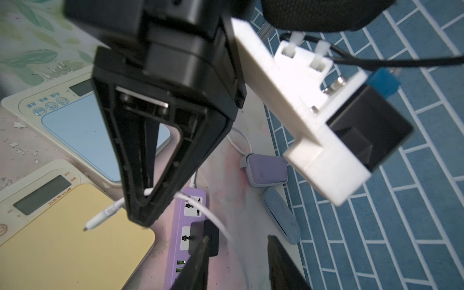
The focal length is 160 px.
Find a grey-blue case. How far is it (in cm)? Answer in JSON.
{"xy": [281, 218], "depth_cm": 43.8}
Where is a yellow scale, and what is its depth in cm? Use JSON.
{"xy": [62, 238], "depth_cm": 19.3}
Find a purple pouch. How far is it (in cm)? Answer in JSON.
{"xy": [266, 170], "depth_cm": 45.5}
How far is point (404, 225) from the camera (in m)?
0.33
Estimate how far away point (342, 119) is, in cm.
8.3
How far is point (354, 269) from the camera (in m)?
0.38
